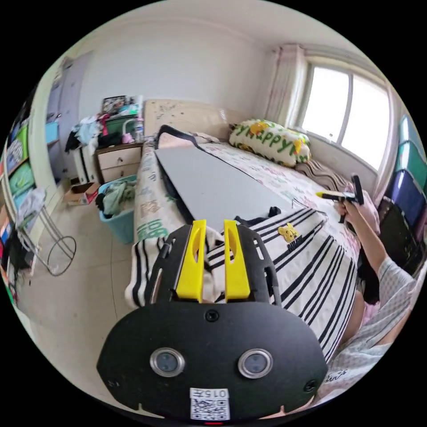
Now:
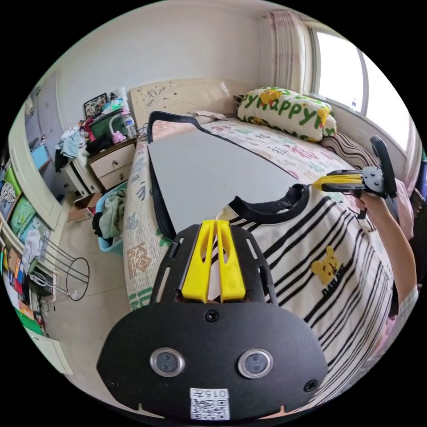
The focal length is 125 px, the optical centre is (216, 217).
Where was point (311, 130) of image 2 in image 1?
[286, 157]
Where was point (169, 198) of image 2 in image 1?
[175, 180]
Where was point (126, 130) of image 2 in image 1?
[135, 134]
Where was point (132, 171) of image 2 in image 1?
[142, 165]
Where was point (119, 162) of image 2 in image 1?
[124, 160]
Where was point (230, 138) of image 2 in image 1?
[219, 156]
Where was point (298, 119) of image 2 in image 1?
[277, 147]
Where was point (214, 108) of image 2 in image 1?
[211, 132]
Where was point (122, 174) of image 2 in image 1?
[123, 171]
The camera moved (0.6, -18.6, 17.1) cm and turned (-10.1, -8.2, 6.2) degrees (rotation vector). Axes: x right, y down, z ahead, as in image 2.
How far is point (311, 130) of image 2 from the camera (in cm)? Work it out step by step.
Match in image 1: (286, 157)
Lens distortion: too large to triangulate
Depth by eye: about 76.0 cm
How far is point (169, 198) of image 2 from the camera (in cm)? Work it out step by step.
Match in image 1: (175, 180)
Lens distortion: small
Without the rotation = (175, 180) rotated by (10.1, 8.2, -6.2) degrees = (187, 160)
Shift in y = 160 - 198 = -38 px
Pixels from centre = 160 - 217 = -57 px
Depth = (focal length * move down - pixels from centre * move ahead) / shift = (125 * (-18.6) - (-57) * 17.1) / (-38) = (-2325 - (-974.7)) / (-38) = -1350.3 / (-38) = 35.5 cm
